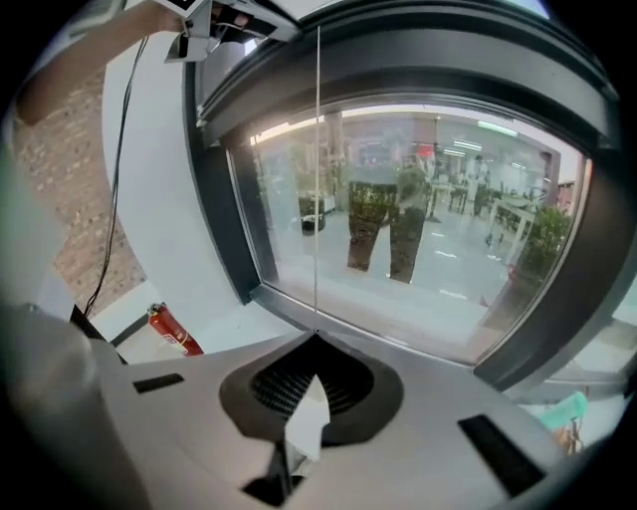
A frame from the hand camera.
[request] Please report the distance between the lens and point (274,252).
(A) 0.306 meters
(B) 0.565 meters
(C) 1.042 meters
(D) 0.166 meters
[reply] (B)
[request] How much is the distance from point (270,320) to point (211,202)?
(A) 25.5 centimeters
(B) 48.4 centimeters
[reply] (B)
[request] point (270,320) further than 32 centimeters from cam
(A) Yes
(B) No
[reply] (A)
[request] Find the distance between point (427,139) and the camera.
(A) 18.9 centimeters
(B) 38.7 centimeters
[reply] (A)
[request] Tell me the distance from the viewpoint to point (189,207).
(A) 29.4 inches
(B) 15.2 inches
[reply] (B)
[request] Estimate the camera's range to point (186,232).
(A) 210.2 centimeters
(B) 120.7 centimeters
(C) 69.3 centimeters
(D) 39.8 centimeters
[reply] (D)
